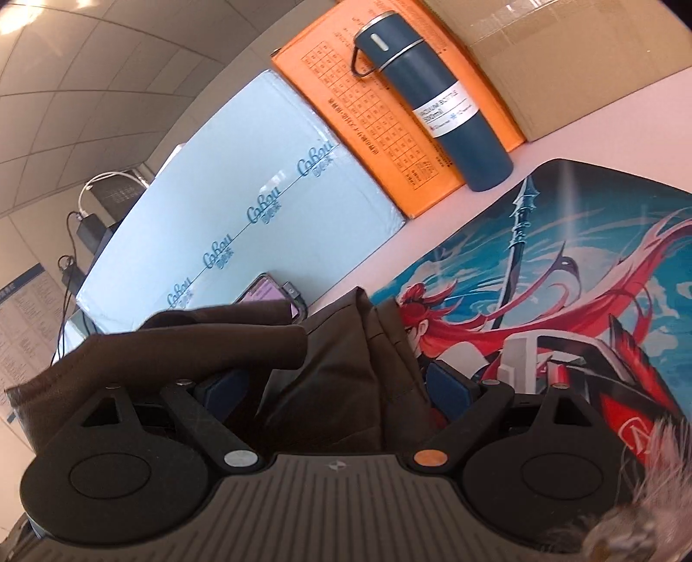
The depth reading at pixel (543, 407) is 68 mm.
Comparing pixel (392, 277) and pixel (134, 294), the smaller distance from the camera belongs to pixel (392, 277).
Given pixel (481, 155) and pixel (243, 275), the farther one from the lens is pixel (243, 275).
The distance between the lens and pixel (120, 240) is 389 mm.
